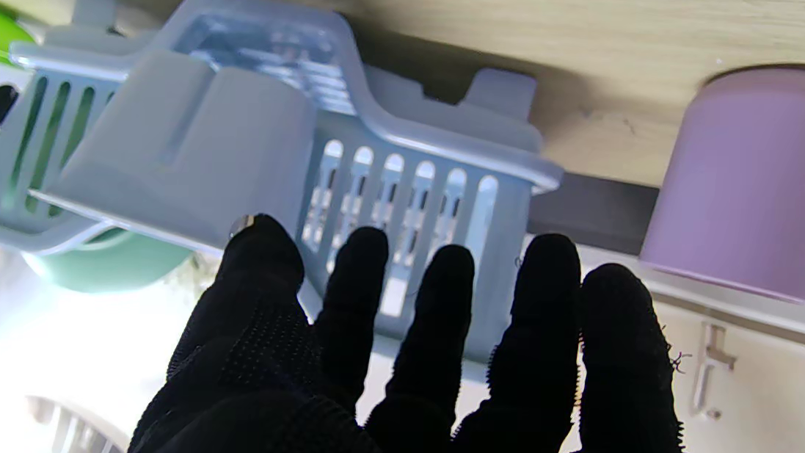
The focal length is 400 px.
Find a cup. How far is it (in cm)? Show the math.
Location: (748, 183)
Opposite edges: (724, 285), (779, 64)
Apparent size = √((779 - 724)² + (285 - 64)²) = 228 px
Actual size ≈ 10.6 cm
Depth = focal length · actual size / apparent size = 400 · 10.6 / 228 = 18.6 cm
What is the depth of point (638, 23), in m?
0.179
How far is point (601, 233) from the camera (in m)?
0.529
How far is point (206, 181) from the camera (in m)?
0.198
